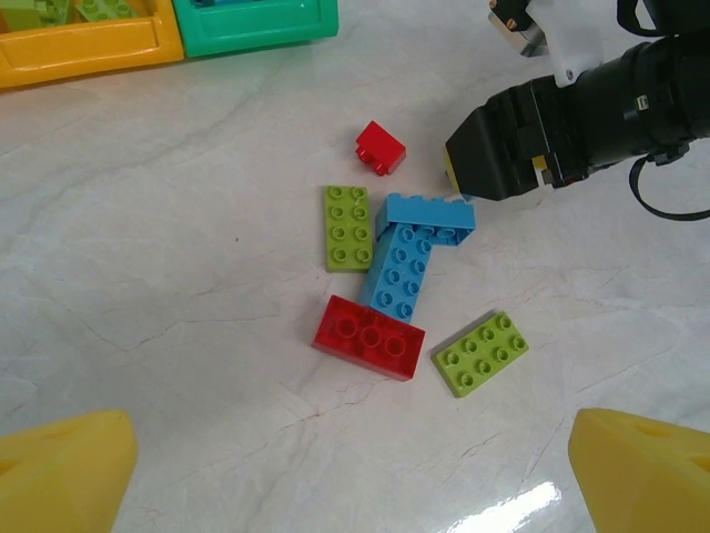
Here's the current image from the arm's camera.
Moving the orange container at (46, 54) the least distance sideways to touch a side border, which border, right or left, would it touch? -> Left.
Which way should the orange container at (46, 54) slide to reach the farther side edge of the photo, right or left? -> Right.
